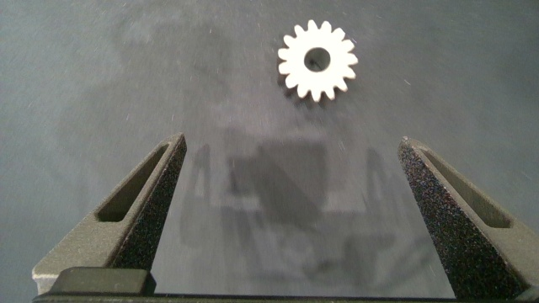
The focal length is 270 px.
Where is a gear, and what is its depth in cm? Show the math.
Pixel: (318, 58)
Edges: (317, 28), (317, 101)
Size in pixels = 101 − 28 = 73 px
Physical size ≈ 4.1 cm
Depth = focal length × physical size ÷ size in pixels = 270 × 4.1 ÷ 73 = 15.2 cm
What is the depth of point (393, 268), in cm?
17.2
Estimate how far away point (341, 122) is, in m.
0.171
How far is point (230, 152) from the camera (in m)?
0.169
